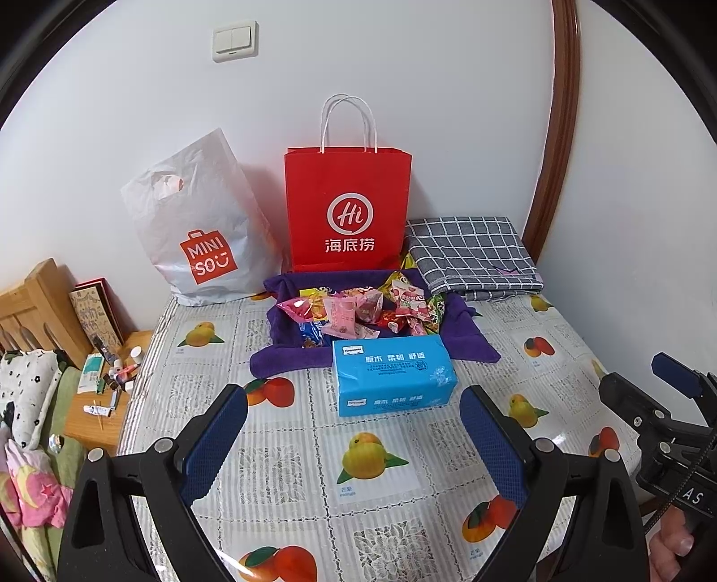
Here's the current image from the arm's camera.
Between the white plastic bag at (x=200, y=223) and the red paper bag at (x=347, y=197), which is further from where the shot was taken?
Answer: the red paper bag
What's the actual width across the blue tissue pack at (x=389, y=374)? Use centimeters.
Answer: about 9.8 centimeters
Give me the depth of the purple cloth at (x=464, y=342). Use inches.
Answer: about 15.9 inches
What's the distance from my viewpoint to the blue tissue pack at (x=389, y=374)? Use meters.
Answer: about 0.323 meters
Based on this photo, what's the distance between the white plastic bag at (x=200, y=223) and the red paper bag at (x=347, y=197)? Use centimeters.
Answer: about 25.6 centimeters
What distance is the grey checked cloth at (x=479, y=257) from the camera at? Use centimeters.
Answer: about 58.8 centimeters
